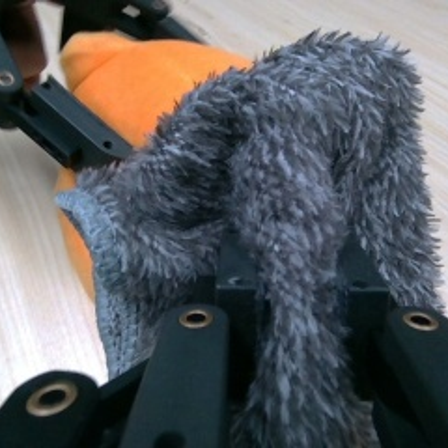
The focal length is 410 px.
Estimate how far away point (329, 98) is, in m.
0.088
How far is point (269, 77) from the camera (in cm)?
8.9
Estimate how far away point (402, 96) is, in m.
0.094
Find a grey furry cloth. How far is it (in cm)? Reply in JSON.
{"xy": [280, 157], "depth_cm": 8.4}
